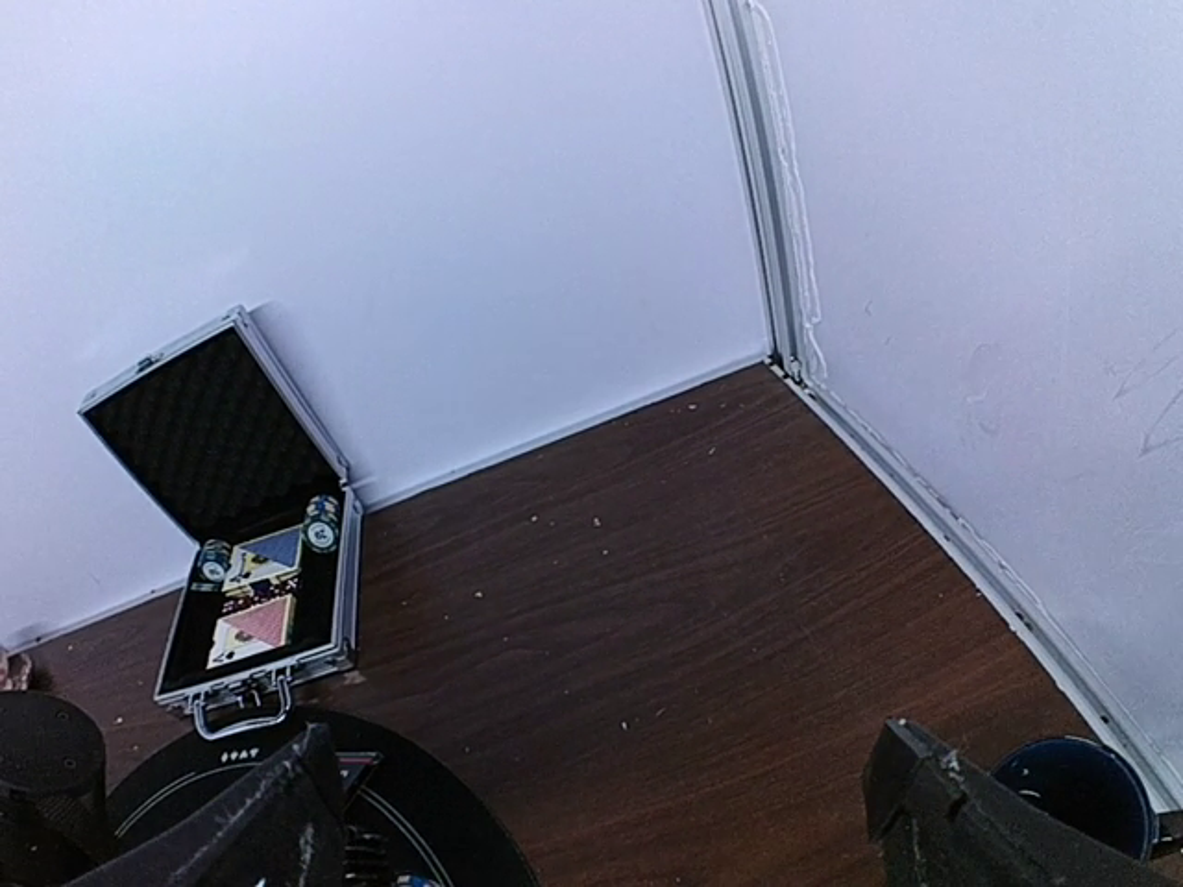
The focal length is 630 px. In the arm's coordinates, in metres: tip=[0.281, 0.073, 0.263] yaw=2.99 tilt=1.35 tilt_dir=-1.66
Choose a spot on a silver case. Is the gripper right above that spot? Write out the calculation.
Silver case: at (335, 656)
Going straight down, the gripper lands: below the image
Error right in the image ≈ -0.287 m
Error up in the image ≈ 0.210 m
Image right, in the arm's axes = (cos(yaw), sin(yaw)) = (cos(2.99), sin(2.99)) = (-0.989, 0.151)
Image up, in the arm's axes = (-sin(yaw), cos(yaw)) = (-0.151, -0.989)
Move = error right * image right + error up * image up = -0.287 * (-0.989, 0.151) + 0.210 * (-0.151, -0.989) = (0.252, -0.251) m
Target = tip + move = (0.281, 0.073) + (0.252, -0.251) = (0.533, -0.178) m
Distance to move = sqrt(0.252^2 + (-0.251)^2) = 0.356 m
Lined up (within 0.02 m)? 0.356 >= 0.02, so no
